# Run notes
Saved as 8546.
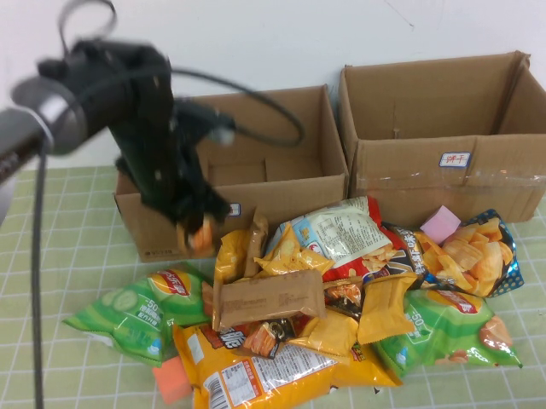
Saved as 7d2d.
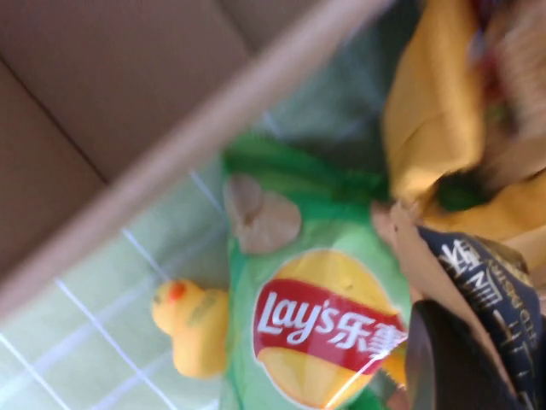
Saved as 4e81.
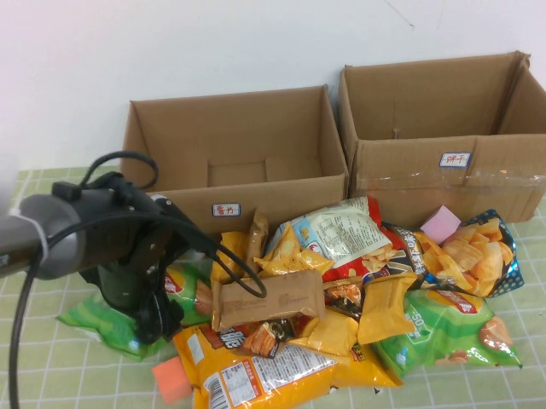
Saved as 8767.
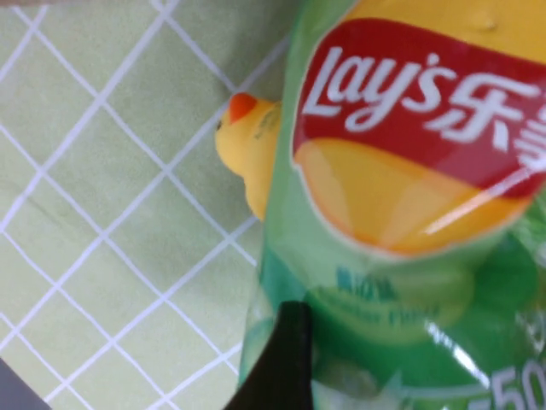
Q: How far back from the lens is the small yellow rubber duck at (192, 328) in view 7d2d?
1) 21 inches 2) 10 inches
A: 2
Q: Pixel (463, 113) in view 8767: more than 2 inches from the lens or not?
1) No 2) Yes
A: 2
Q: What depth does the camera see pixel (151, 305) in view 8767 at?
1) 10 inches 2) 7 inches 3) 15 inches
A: 1
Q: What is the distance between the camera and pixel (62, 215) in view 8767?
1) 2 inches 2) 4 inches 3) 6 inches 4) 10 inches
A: 4
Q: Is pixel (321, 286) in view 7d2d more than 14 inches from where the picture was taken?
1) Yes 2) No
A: 2
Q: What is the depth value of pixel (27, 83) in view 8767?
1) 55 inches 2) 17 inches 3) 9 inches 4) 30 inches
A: 3
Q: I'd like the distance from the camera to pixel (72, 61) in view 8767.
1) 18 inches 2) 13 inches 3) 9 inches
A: 3
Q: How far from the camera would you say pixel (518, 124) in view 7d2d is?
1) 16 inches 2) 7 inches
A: 2
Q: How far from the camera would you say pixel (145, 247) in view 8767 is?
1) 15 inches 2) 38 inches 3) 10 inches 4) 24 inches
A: 3
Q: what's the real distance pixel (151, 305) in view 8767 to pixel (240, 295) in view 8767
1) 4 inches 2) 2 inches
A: 2
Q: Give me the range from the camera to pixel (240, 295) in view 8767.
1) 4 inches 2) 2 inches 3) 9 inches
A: 3
